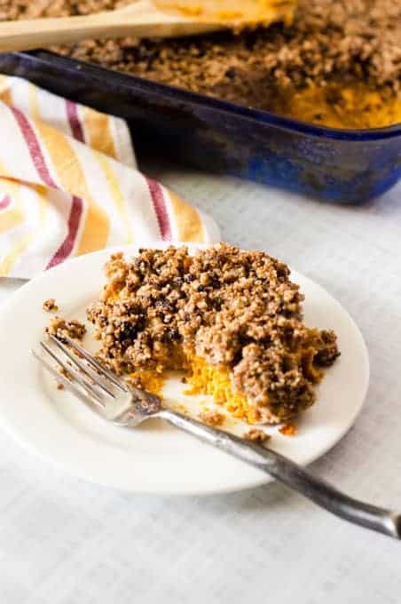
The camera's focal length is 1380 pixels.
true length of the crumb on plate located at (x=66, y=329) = 2 cm
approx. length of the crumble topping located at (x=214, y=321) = 11 cm
